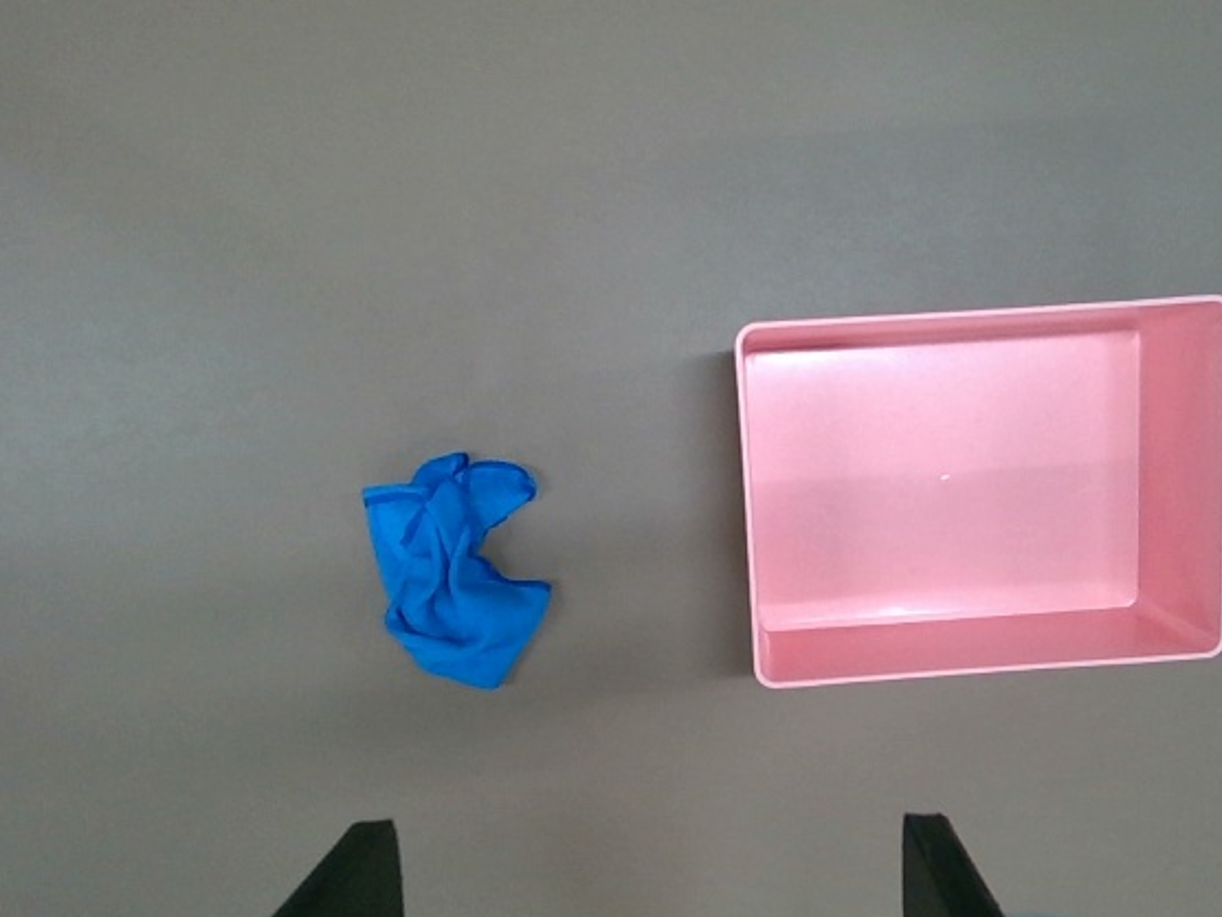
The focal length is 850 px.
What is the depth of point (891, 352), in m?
0.625
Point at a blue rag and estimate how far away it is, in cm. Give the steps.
Position in the image: (458, 570)
Edge pixels: (443, 457), (485, 688)
Size in pixels = √((485 - 443)² + (688 - 457)²) = 235 px
Real size ≈ 17.9 cm
Distance from the camera = focal length · real size / size in pixels = 850 · 17.9 / 235 = 64.7 cm
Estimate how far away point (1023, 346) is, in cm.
62.4
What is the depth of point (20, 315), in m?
0.624
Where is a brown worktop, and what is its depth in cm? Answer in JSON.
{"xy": [660, 188], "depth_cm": 60.8}
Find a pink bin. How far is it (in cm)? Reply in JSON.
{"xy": [981, 654], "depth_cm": 59.0}
